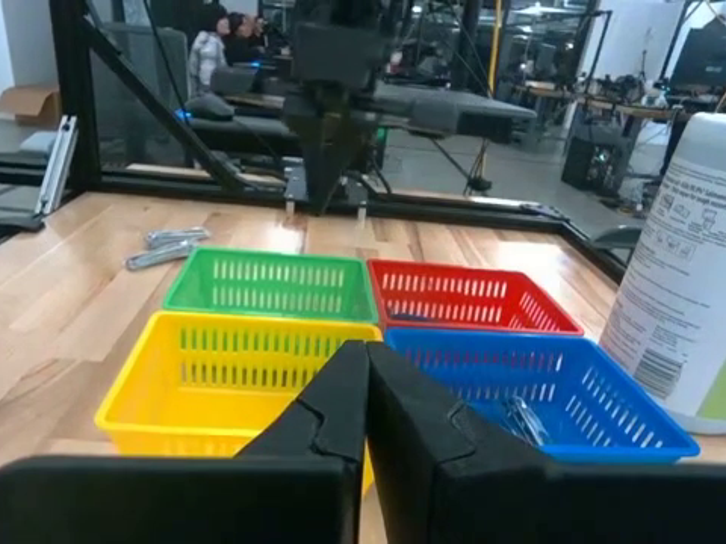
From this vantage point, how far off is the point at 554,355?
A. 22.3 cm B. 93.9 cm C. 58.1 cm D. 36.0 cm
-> D
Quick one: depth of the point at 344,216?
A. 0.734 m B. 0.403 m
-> A
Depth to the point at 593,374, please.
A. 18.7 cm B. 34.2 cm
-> B
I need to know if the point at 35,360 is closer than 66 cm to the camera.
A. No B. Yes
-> B
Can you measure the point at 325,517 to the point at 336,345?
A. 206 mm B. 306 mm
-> B
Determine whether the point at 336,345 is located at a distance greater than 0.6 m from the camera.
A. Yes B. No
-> B
